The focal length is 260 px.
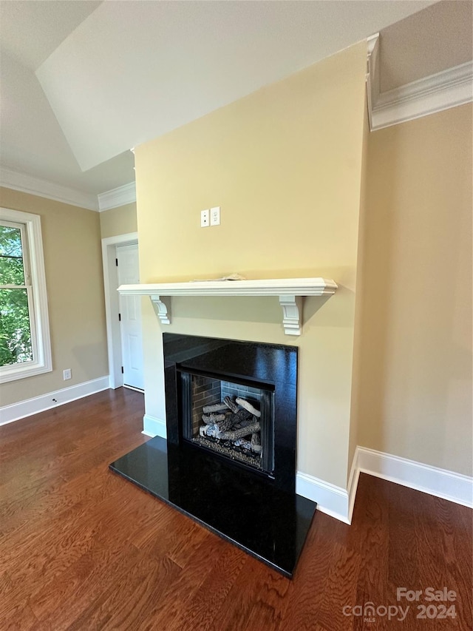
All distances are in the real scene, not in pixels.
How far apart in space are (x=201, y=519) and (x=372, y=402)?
1.32 meters

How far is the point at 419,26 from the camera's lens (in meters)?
1.16

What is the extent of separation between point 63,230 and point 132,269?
848 mm

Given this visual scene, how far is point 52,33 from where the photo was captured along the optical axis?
1.50 metres

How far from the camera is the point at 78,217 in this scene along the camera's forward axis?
311 cm

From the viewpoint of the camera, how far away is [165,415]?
217cm

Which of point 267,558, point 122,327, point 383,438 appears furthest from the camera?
point 122,327

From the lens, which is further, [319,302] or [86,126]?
[86,126]

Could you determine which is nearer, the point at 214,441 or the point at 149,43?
the point at 149,43

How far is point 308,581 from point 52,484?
66.5 inches

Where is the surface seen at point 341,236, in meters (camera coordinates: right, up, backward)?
(0.55, 0.41, -1.34)

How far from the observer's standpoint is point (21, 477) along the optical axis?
6.01 feet

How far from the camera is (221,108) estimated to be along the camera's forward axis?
1637 millimetres

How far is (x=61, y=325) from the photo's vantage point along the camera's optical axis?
302cm

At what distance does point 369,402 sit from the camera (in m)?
1.83

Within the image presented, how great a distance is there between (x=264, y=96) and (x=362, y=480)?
2.52m

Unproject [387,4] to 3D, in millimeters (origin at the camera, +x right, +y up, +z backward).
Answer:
(650, 1335, -1109)

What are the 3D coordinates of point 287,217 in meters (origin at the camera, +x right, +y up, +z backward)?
(0.29, 0.56, -1.48)

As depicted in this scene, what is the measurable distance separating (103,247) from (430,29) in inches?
132

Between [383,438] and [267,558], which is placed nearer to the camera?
[267,558]

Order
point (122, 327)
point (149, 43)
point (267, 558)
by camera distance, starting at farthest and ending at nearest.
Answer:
point (122, 327) > point (149, 43) > point (267, 558)

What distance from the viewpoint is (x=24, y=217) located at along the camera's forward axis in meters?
2.66

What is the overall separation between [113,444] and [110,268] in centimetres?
210
